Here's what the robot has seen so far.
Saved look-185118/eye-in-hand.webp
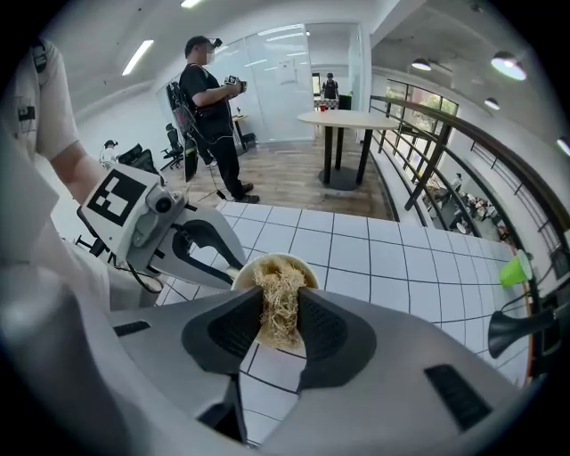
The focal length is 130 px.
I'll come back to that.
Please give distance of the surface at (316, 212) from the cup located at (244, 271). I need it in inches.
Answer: 8.2
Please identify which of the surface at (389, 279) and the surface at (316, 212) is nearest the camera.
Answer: surface at (389, 279)
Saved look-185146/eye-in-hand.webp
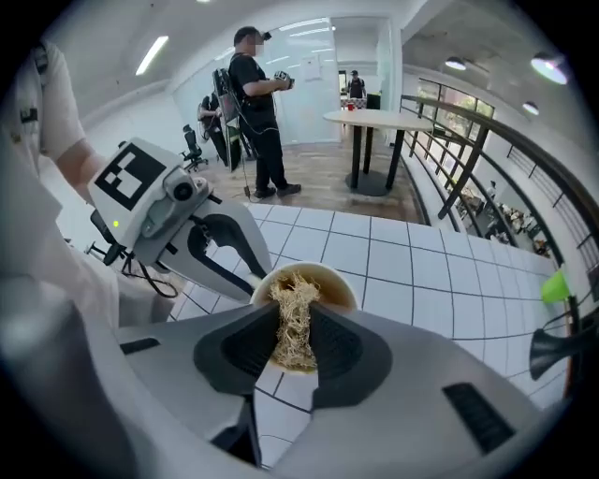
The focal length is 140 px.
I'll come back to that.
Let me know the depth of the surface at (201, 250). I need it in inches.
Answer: 5.3
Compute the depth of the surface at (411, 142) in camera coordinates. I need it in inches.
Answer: 66.7
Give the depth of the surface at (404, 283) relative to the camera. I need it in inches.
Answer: 6.5
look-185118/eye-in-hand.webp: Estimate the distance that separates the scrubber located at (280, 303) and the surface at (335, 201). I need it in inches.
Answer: 55.6
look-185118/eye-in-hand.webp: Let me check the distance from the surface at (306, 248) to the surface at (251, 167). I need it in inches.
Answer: 88.5
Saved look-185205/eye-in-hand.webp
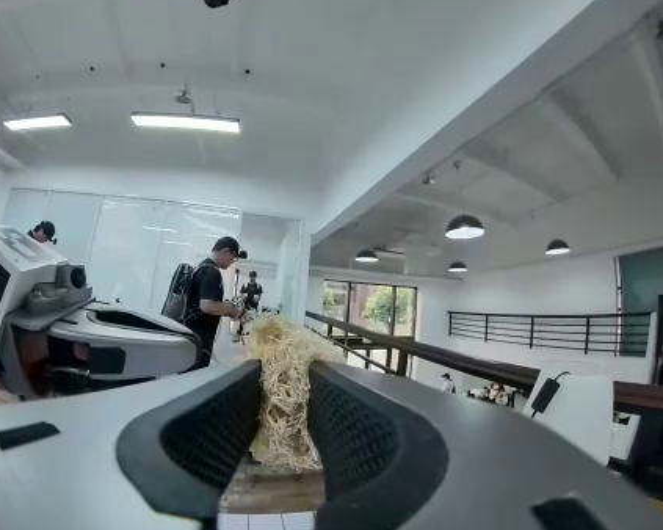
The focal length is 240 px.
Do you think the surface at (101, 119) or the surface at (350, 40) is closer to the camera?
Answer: surface at (350, 40)
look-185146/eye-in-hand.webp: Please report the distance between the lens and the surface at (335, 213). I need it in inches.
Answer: 10.7
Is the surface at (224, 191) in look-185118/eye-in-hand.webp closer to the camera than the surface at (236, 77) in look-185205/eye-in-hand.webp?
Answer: yes
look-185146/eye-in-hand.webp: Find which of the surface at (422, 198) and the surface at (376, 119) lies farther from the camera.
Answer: surface at (422, 198)
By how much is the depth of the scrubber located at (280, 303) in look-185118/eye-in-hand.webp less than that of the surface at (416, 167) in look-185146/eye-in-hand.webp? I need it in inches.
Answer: 53.1
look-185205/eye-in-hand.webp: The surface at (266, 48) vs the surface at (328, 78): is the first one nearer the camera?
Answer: yes
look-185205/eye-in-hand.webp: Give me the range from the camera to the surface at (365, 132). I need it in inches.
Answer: 80.9
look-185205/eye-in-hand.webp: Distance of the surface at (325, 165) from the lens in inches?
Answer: 127.6
